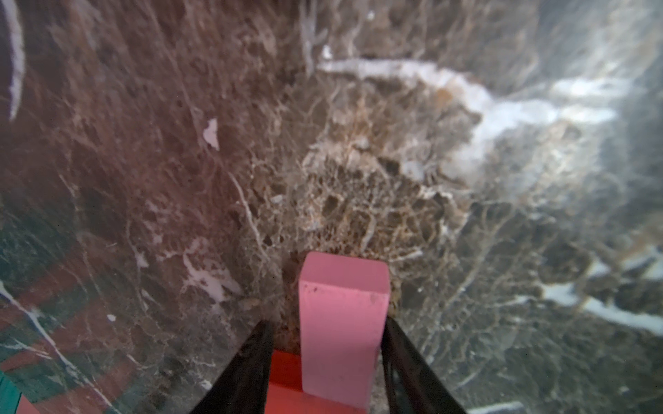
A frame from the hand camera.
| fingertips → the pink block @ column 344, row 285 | 0.035 m. |
